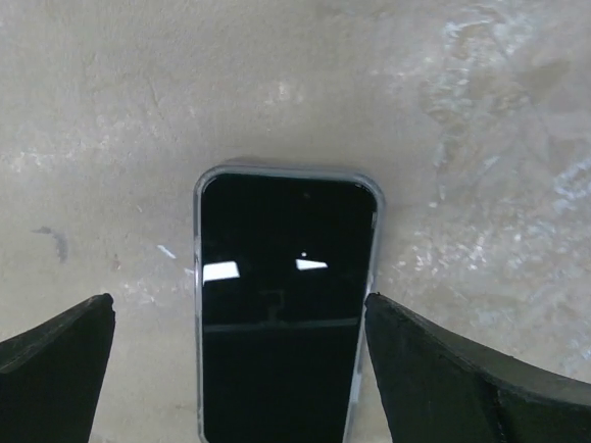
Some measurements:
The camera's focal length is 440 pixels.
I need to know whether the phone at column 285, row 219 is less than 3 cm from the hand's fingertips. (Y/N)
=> N
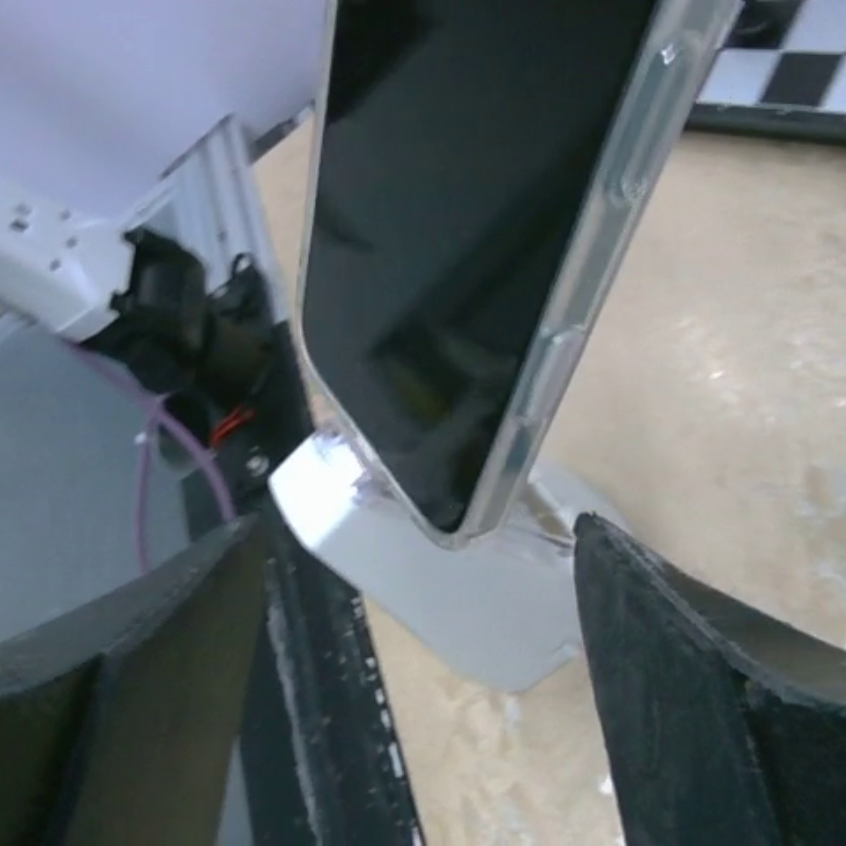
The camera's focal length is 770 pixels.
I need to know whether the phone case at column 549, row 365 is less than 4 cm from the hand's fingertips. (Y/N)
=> N
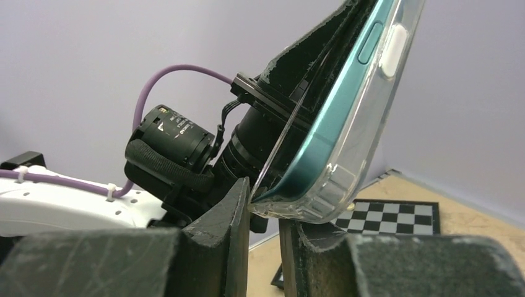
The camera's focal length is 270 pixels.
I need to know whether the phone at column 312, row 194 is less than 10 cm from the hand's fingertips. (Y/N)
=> Y
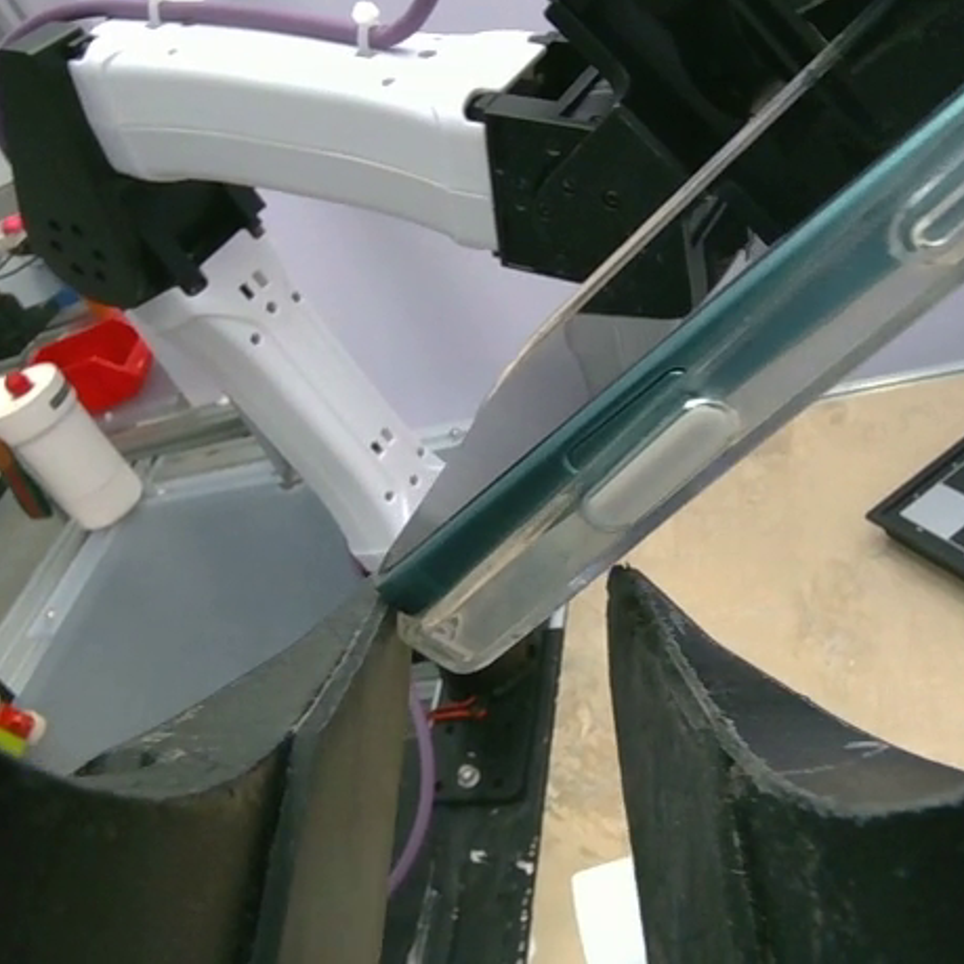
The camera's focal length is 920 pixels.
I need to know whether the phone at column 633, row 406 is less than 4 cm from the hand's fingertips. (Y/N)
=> N
